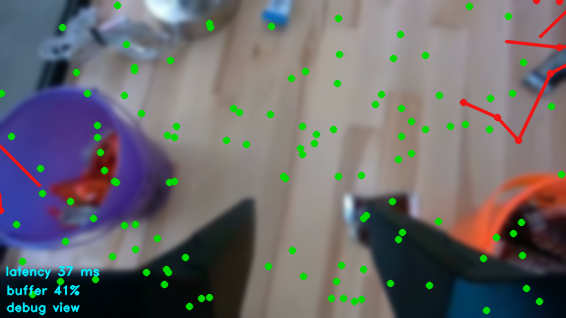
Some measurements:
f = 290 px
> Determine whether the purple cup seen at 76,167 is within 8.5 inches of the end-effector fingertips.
no
